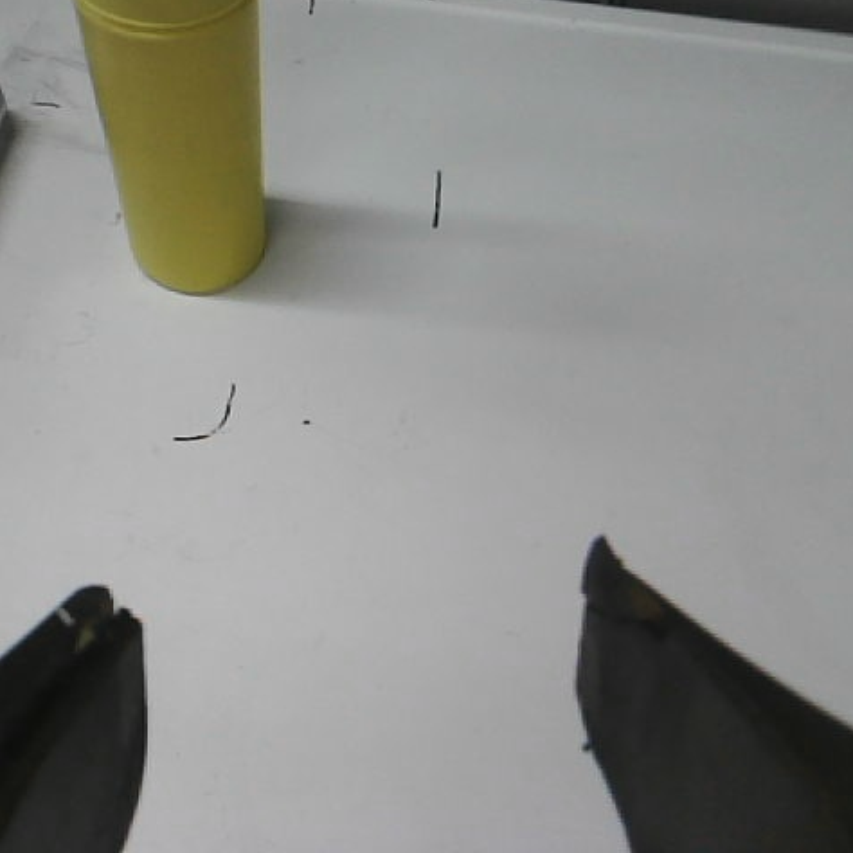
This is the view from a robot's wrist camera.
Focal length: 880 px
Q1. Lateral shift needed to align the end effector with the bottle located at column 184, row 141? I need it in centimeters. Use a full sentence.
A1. The off-center distance of the bottle located at column 184, row 141 from the gripper centerline is 6 cm to the left.

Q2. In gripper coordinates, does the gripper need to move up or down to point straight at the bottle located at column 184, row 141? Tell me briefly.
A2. Move the gripper up.

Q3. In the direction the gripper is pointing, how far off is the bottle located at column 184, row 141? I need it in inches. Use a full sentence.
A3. Counting only the direction the gripper points, the bottle located at column 184, row 141 is ahead of the jaw tips by 10 in.

